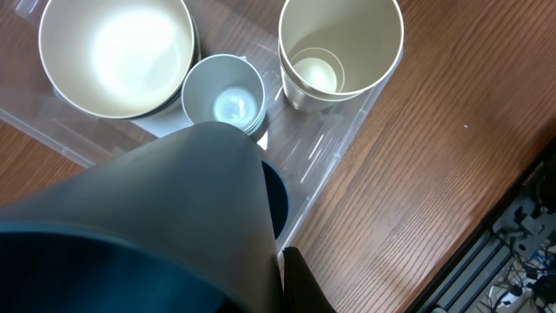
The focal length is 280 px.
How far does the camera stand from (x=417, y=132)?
414 millimetres

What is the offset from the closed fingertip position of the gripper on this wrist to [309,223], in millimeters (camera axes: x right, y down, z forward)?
(45, 63, 320)

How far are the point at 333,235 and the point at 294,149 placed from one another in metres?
0.138

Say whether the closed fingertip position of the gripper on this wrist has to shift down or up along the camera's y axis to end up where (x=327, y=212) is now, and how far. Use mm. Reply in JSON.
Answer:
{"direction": "down", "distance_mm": 47}

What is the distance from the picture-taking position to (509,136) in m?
0.418

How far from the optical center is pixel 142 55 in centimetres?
36.4

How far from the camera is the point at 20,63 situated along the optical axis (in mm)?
396

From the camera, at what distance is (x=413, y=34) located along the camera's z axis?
1.342ft

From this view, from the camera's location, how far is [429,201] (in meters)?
0.418

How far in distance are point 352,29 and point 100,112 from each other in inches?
11.16

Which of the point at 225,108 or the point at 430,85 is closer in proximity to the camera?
the point at 225,108

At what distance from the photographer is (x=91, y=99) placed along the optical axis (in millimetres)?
331

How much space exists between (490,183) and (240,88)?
0.392 m

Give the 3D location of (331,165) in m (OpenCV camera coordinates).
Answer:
(0.051, 0.008, 0.277)

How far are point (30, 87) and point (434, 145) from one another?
1.935 feet

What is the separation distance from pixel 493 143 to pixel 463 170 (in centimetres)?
6.2

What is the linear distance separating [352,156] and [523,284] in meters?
0.313

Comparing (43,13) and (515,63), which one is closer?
(43,13)

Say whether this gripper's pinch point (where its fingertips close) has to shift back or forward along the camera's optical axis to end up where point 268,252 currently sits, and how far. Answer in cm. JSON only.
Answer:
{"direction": "back", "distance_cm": 1.8}

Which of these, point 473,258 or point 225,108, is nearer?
point 225,108

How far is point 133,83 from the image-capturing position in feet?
1.197

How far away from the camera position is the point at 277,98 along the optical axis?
0.406 m

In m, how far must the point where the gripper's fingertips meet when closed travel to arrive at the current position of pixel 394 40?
0.186

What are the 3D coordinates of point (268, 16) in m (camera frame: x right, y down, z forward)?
(-0.015, -0.203, 0.403)

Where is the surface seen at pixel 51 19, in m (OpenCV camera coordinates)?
(-0.250, -0.151, 0.307)
